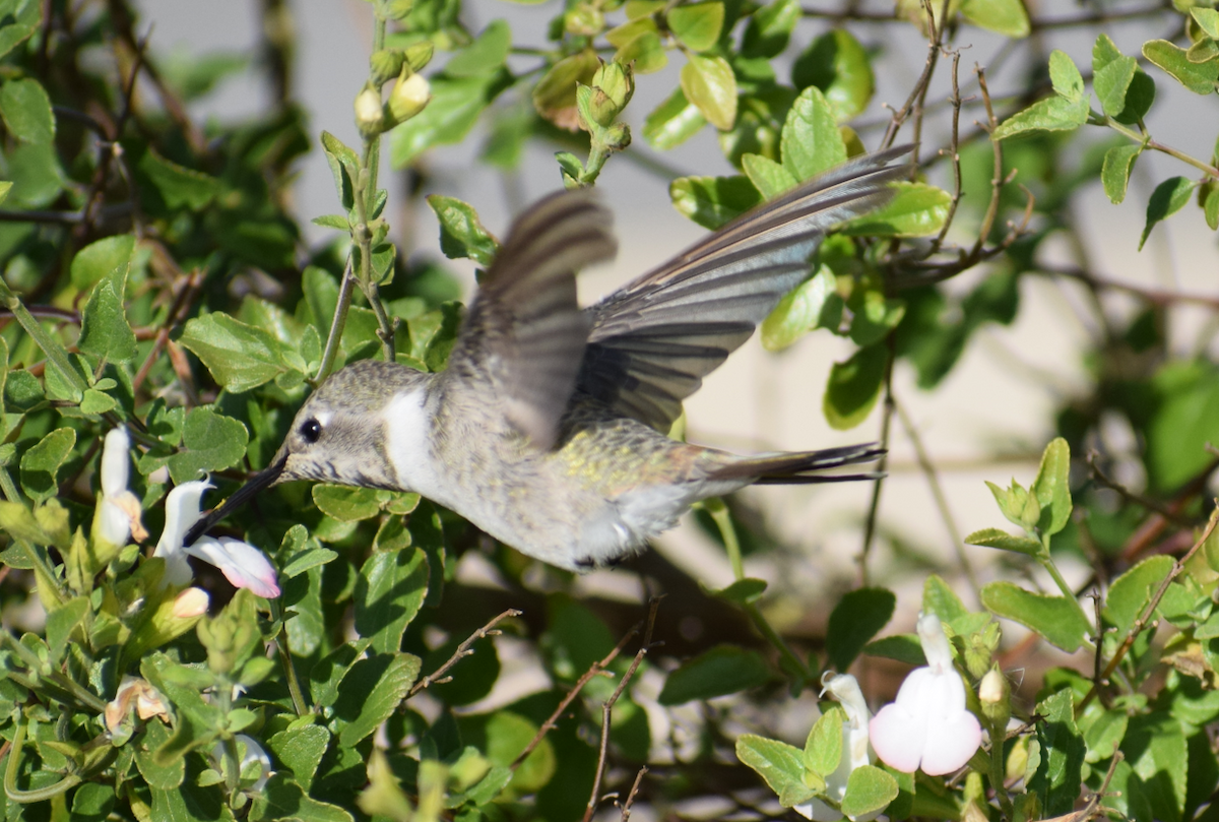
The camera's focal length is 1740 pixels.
> how far away is the white flower @ (927,713) from the camera in this shot
A rough figure will do.
Maybe 218 mm.
> What depth would a depth sensor at the camera report for the spot at (372,362)? A rough figure will do.
It's about 255 mm away.
> From this vantage point, how far off is the spot at (370,114)? A rough figure will do.
It's roughly 214 mm from the lens.
> How far away from the viewer does the spot at (392,545) sit? A rough figure will do.
The camera is 245 mm from the spot at (392,545).
> Say the depth of the spot at (416,469). A rough figure will do.
I'd say 255 mm.
